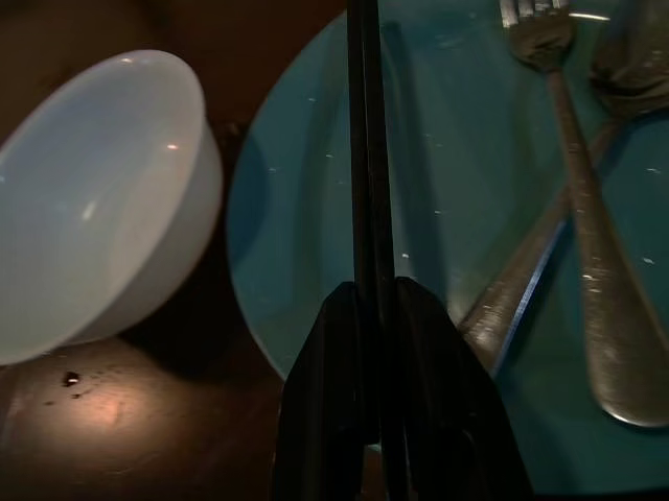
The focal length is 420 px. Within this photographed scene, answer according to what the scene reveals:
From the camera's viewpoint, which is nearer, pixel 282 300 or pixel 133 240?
pixel 282 300

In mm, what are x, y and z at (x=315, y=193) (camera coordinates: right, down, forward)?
(-7, -19, 159)

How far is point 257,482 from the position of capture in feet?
0.436

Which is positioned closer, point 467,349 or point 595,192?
point 467,349

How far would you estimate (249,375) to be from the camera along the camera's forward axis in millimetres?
149

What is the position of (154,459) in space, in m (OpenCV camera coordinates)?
(-0.064, 0.077, 0.151)

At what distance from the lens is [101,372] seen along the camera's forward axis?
6.96 inches

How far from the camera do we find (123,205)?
20.3 cm

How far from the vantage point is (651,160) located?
0.122 m

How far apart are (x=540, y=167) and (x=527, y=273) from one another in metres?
0.040

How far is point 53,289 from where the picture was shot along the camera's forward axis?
0.195 m

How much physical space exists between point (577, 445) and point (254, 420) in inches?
3.73

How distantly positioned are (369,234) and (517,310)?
4.7cm

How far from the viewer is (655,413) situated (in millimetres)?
94

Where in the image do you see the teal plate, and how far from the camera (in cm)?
(461,188), 14.3 cm

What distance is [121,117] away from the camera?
0.193 m

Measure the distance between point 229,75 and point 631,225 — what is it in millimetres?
190

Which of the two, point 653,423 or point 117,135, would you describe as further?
point 117,135
